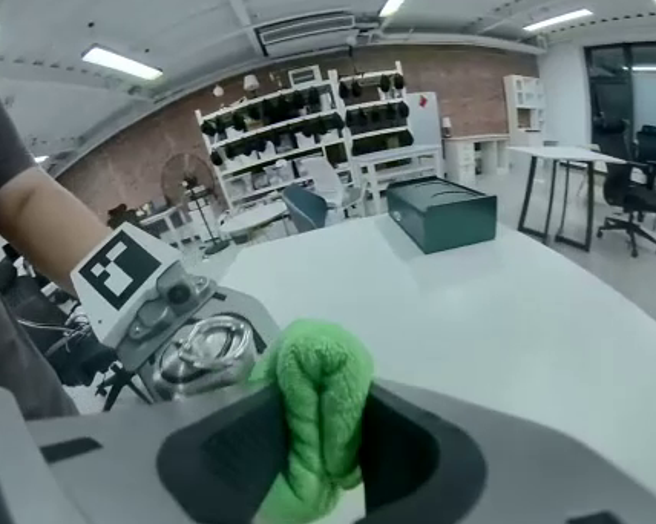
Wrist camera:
Seen from the camera, the brick wall seen at x=154, y=167 lies at a depth of 3.56 meters.
The distance from the camera to the surface at x=299, y=282 is 0.40 meters.
Measured from the camera, the surface at x=226, y=161 sits behind the surface at x=462, y=186 by 2.77 meters.
The surface at x=131, y=219 is more remote from the camera than the surface at x=508, y=203 by 0.71 meters.
Of the two, the surface at x=419, y=314 and the surface at x=308, y=449, the one nearest the camera is the surface at x=308, y=449.
